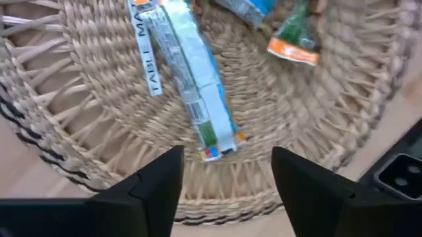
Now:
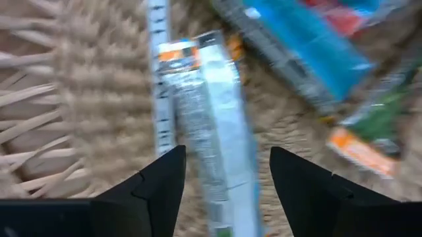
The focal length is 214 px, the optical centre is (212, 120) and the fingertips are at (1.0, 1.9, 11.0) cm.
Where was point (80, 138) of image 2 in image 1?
[89, 76]
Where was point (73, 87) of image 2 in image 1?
[78, 37]
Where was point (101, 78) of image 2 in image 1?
[96, 28]
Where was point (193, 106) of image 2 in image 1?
[163, 31]
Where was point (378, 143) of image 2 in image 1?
[302, 42]
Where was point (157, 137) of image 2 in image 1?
[144, 66]
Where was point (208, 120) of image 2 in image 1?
[175, 39]
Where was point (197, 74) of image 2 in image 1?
[161, 10]
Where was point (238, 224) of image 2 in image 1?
[213, 117]
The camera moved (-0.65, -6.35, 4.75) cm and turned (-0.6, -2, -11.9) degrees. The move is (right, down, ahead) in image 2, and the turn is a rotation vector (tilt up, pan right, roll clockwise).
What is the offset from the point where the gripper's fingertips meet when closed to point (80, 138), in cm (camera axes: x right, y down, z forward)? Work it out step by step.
Same point in image 1: (89, 76)
Lens distortion: small
With the camera's turn undone = (89, 76) rotated by (0.6, 2, 11.9) degrees = (110, 51)
Shift in y = 51 - 138 = -87 px
Pixels from centre = 51 - 120 = -69 px
Depth = (focal length * move down - pixels from centre * move ahead) / shift = (214 * (-6.35) - (-69) * 4.75) / (-87) = (-1358.9 - (-327.75)) / (-87) = -1031.15 / (-87) = 11.9 cm
Right of the camera = (x - centre x) * depth / focal length = (80 - 212) * 11.9 / 214 = -7.3 cm
Down from the camera = (y - centre y) * depth / focal length = (138 - 120) * 11.9 / 214 = 1.0 cm
Offset = (right, down, depth) - fingertips = (-7.3, 1.0, 11.9) - (1.0, 1.9, 11.0) = (-8.3, -0.9, 0.9) cm
Is that point where the fingertips would close? no
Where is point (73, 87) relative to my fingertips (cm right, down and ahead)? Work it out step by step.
Same point in image 1: (78, 37)
Lens distortion: small
With the camera's turn undone = (78, 37) rotated by (0.6, 2, 11.9) degrees = (107, 11)
Shift in y = 11 - 87 = -76 px
Pixels from centre = 11 - 120 = -109 px
Depth = (focal length * move down - pixels from centre * move ahead) / shift = (214 * (-6.35) - (-109) * 4.75) / (-76) = (-1358.9 - (-517.75)) / (-76) = -841.15 / (-76) = 11.1 cm
Right of the camera = (x - centre x) * depth / focal length = (73 - 212) * 11.1 / 214 = -7.2 cm
Down from the camera = (y - centre y) * depth / focal length = (87 - 120) * 11.1 / 214 = -1.7 cm
Offset = (right, down, depth) - fingertips = (-7.2, -1.7, 11.1) - (1.0, 1.9, 11.0) = (-8.2, -3.6, 0.1) cm
Is that point where the fingertips would close? no
